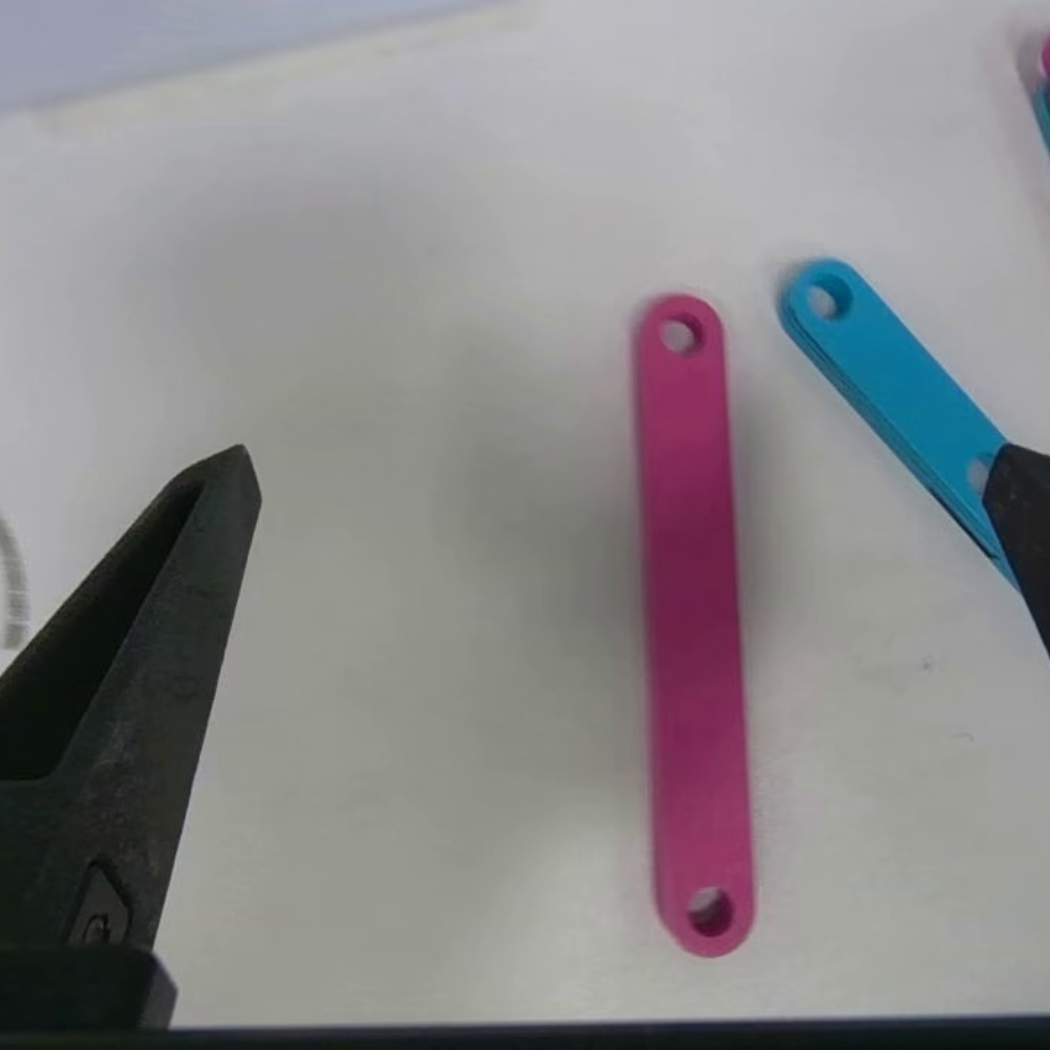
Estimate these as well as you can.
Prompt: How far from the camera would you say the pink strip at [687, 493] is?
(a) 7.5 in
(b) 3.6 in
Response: a

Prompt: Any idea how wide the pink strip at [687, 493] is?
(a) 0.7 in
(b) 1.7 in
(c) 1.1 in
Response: a

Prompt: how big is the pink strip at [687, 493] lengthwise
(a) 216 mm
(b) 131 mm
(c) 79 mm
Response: b

